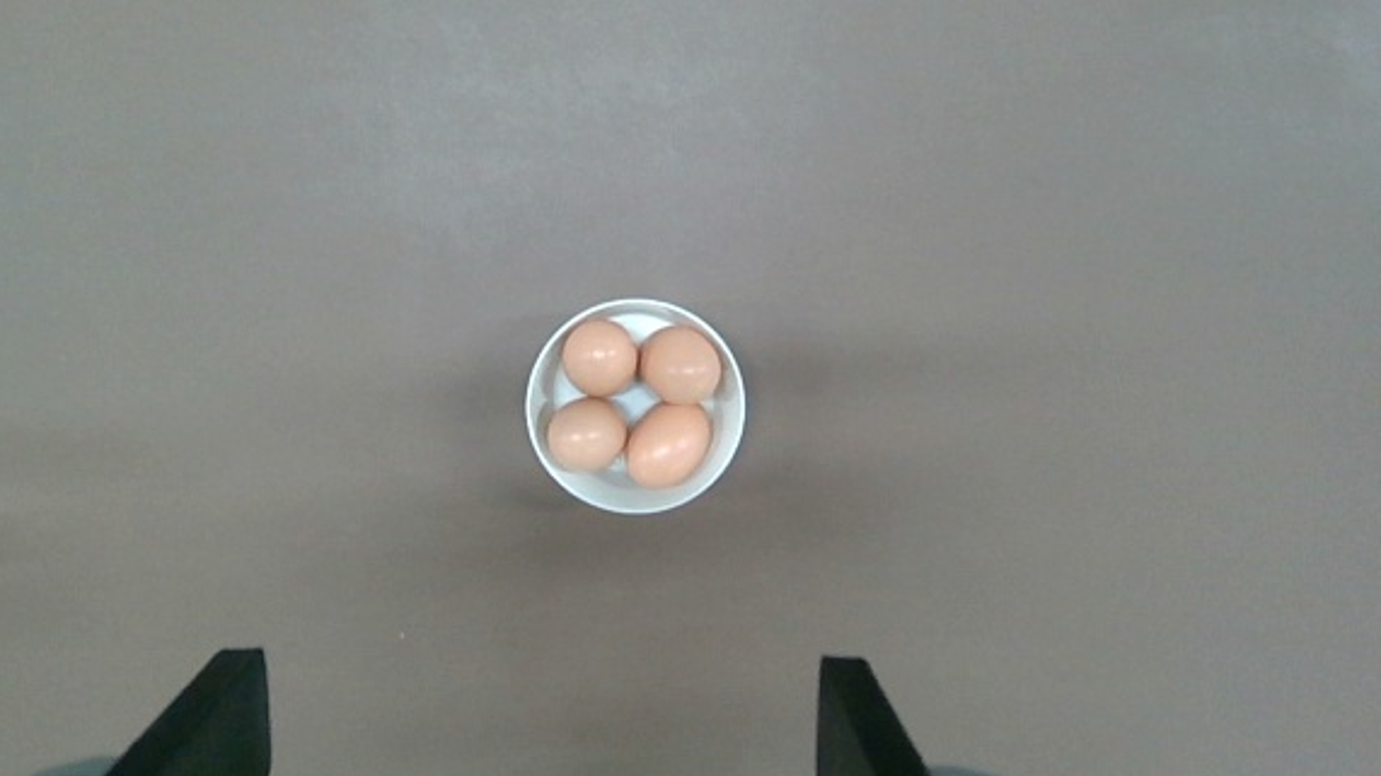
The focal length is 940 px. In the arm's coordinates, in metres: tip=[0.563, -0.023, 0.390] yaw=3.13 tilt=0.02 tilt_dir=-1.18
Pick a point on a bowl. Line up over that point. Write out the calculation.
Bowl: pixel (610, 489)
Spot straight below the gripper: (591, 381)
Error right in the picture ≈ 0.010 m
Error up in the picture ≈ -0.064 m
Picture right, in the arm's axes = (cos(yaw), sin(yaw)) = (cos(3.13), sin(3.13)) = (-1.000, 0.012)
Picture up, in the arm's axes = (-sin(yaw), cos(yaw)) = (-0.012, -1.000)
Move = error right × picture right + error up × picture up = 0.010 × (-1.000, 0.012) + (-0.064) × (-0.012, -1.000) = (-0.009, 0.064) m
Goal = tip + move = (0.563, -0.023) + (-0.009, 0.064) = (0.554, 0.041) m
Distance to move = √((-0.009)² + 0.064²) = 0.065 m
Already lined up (within 0.02 m)? 0.065 ≥ 0.02, so no
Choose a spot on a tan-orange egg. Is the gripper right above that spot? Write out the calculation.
Tan-orange egg: pixel (588, 429)
Spot straight below the gripper: (591, 381)
Error right in the picture ≈ -0.002 m
Error up in the picture ≈ -0.026 m
Picture right, in the arm's axes = (cos(yaw), sin(yaw)) = (cos(3.13), sin(3.13)) = (-1.000, 0.012)
Picture up, in the arm's axes = (-sin(yaw), cos(yaw)) = (-0.012, -1.000)
Move = error right × picture right + error up × picture up = -0.002 × (-1.000, 0.012) + (-0.026) × (-0.012, -1.000) = (0.002, 0.026) m
Goal = tip + move = (0.563, -0.023) + (0.002, 0.026) = (0.565, 0.003) m
Distance to move = √(0.002² + 0.026²) = 0.026 m
Lined up (within 0.02 m)? 0.026 ≥ 0.02, so no
